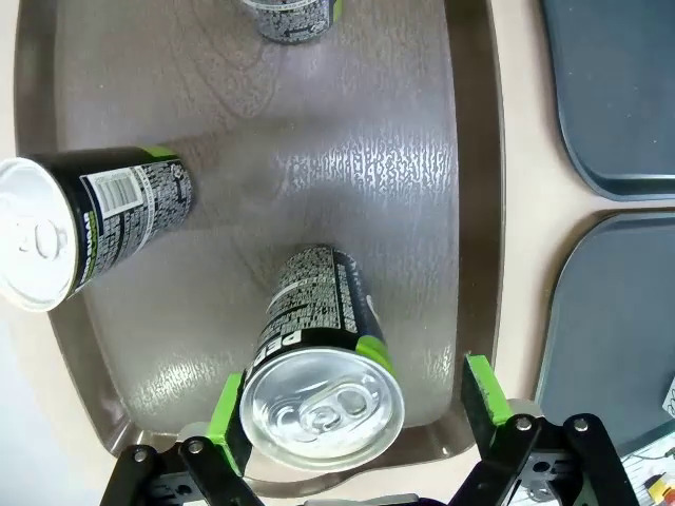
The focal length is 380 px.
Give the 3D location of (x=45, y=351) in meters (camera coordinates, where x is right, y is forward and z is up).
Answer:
(-0.237, 0.240, -0.076)

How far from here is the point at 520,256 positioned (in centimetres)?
22.9

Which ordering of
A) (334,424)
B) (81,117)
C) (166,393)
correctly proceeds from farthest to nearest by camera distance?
(166,393), (81,117), (334,424)

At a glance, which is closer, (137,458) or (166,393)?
(137,458)

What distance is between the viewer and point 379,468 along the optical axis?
0.810ft

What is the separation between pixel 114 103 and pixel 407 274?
0.209 meters

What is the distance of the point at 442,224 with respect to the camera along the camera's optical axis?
0.220 metres

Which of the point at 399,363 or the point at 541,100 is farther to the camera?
the point at 399,363

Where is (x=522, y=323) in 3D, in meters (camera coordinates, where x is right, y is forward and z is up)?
(0.129, 0.243, -0.045)

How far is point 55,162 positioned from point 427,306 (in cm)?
21.1

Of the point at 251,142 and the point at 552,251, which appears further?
the point at 552,251

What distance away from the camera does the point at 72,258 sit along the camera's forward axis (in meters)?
0.097

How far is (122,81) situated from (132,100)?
1.5cm

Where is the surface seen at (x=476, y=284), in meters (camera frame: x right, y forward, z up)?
(0.086, 0.226, -0.016)

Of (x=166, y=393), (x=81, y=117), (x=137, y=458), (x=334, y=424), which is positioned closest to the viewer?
(x=137, y=458)

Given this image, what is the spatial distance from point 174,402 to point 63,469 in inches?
8.44

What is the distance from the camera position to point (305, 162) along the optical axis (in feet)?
0.680

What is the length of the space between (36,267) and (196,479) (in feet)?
0.270

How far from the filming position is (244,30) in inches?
7.23

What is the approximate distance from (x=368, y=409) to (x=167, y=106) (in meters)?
0.191

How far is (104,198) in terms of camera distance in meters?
0.113

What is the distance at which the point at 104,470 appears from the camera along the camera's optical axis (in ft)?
0.924

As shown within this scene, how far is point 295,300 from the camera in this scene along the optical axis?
14.7 centimetres
